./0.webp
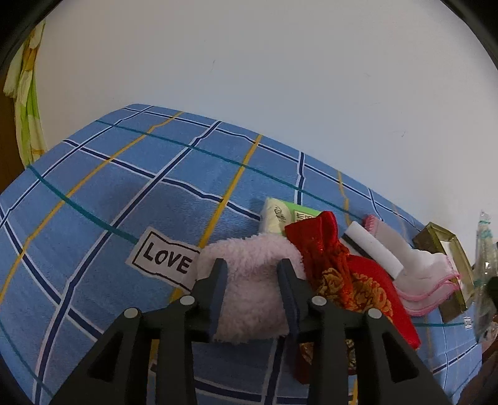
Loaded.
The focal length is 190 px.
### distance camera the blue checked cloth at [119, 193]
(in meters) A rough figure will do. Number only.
0.15

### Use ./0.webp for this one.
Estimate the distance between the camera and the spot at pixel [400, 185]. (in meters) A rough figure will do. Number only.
0.29

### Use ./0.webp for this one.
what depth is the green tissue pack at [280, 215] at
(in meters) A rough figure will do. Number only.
0.16

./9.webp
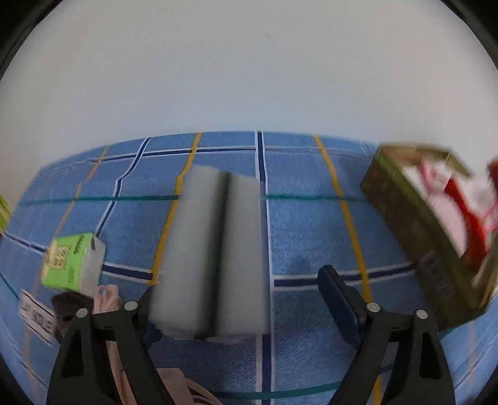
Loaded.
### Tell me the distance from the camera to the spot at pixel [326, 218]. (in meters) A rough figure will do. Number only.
0.17

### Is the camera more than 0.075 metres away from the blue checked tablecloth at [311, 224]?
yes

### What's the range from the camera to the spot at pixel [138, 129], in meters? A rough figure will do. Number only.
0.24

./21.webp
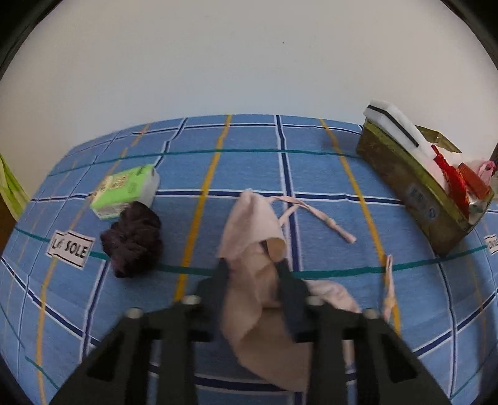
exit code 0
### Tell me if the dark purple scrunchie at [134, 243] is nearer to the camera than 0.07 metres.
no

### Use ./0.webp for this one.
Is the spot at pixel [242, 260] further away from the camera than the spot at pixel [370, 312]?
yes

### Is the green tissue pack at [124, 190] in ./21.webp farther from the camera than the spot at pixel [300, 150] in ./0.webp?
no

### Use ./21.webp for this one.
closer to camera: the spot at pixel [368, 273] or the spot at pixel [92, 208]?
spot at pixel [368, 273]

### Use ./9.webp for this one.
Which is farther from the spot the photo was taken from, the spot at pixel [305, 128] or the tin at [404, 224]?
spot at pixel [305, 128]

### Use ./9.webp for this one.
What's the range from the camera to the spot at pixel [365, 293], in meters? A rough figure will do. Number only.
0.12

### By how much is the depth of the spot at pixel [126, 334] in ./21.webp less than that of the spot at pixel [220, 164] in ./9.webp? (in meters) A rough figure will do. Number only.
0.15

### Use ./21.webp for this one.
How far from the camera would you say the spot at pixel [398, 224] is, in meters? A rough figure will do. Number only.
0.15

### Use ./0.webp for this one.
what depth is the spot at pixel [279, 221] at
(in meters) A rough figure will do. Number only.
0.16

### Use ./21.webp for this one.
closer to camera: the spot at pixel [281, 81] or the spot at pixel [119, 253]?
spot at pixel [119, 253]

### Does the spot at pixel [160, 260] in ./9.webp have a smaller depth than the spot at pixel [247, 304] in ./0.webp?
no

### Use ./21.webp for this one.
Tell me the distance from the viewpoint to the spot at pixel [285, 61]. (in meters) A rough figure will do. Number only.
0.22

